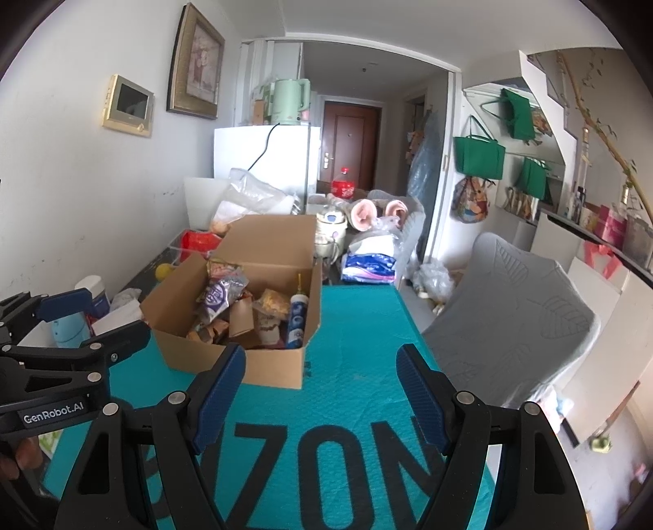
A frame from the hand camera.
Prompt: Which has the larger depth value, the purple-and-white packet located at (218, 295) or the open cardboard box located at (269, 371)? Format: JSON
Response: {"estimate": "purple-and-white packet"}

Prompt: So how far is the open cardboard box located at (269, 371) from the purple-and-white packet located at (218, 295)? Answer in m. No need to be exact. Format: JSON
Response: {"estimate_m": 0.18}

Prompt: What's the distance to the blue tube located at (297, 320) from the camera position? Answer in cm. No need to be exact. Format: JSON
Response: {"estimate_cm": 40}

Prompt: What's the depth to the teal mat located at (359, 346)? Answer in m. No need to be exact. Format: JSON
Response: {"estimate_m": 0.44}

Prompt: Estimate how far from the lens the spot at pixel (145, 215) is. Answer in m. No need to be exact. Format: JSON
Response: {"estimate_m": 0.66}

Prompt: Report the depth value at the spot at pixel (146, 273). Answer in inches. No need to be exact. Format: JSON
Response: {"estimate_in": 25}

